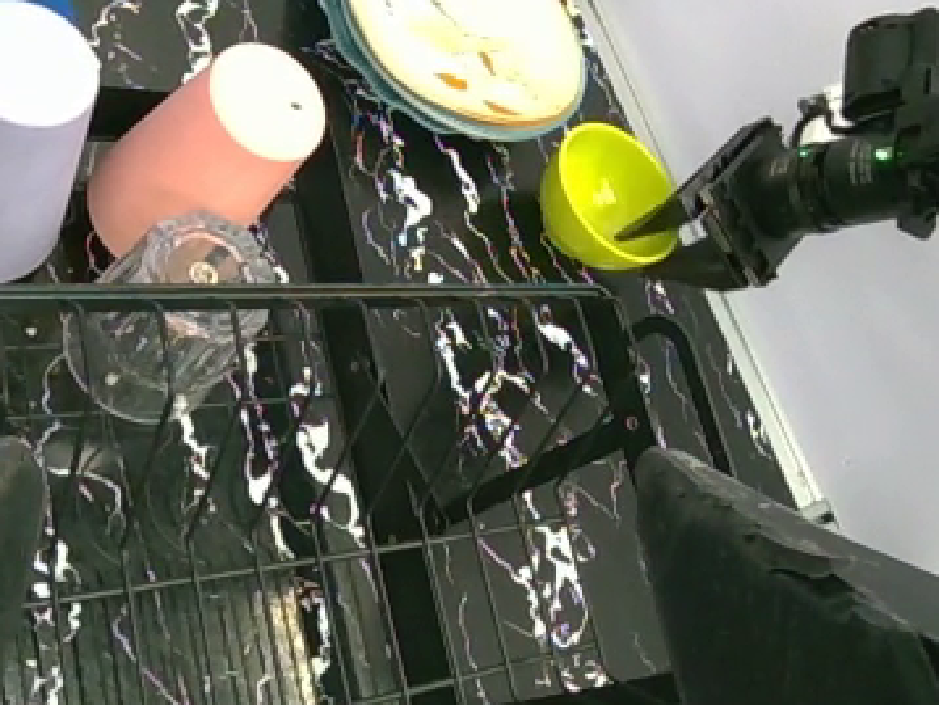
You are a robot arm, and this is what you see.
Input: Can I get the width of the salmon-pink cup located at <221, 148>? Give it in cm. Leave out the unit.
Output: 7.2
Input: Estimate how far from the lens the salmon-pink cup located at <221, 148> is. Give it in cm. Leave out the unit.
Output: 46.1
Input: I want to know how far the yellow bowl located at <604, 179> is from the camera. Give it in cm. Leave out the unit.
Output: 75.5
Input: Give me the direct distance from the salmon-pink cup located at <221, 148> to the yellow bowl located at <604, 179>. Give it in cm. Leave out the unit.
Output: 38.3
